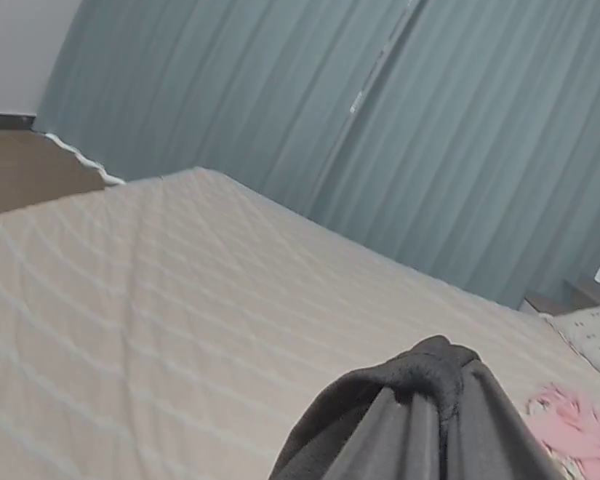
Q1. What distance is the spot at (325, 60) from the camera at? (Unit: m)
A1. Looks like 1.712m.

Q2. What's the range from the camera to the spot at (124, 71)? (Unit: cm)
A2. It's roughly 196.1cm from the lens.

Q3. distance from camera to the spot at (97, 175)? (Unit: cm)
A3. Somewhere near 209.9cm.

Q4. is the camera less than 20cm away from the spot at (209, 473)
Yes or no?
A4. no

